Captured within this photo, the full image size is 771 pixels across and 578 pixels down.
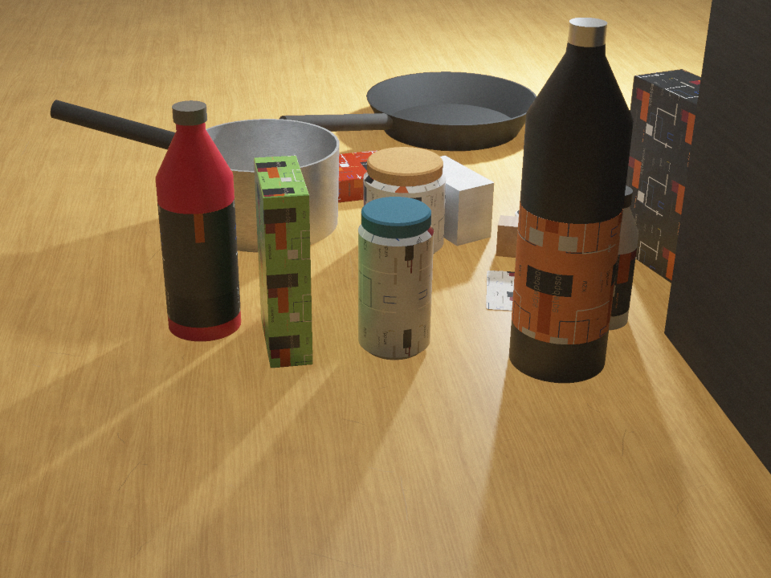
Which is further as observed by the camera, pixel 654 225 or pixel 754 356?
pixel 654 225

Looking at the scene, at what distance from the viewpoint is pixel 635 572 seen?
30.96 inches

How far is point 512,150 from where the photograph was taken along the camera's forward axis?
152.2 cm

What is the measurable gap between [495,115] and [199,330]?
0.731m

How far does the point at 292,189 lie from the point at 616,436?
0.340 metres

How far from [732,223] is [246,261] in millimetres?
521

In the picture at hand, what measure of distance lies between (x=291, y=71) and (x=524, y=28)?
49.9cm

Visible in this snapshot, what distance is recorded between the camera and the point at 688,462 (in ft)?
2.956

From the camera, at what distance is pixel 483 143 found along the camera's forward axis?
1514 mm

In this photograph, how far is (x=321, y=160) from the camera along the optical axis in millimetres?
1218

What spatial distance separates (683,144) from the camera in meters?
1.117

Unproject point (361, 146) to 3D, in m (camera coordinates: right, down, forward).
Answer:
(-0.033, -0.193, 1.529)

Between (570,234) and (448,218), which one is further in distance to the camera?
(448,218)

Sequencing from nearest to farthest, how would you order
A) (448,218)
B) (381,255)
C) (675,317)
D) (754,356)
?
(754,356), (381,255), (675,317), (448,218)

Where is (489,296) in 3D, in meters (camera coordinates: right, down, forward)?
(0.105, 0.008, 1.146)

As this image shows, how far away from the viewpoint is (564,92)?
90.2 centimetres

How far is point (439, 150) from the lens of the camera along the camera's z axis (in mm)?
1518
